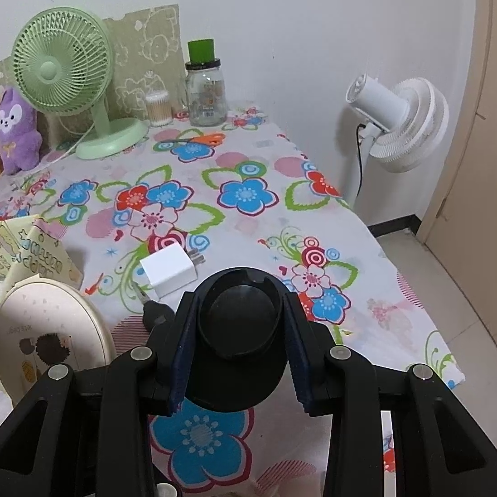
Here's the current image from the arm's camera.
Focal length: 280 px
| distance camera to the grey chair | no grey chair in view |
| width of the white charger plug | 4.5 centimeters |
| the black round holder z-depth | 10.9 centimeters |
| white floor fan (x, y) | (401,123) |
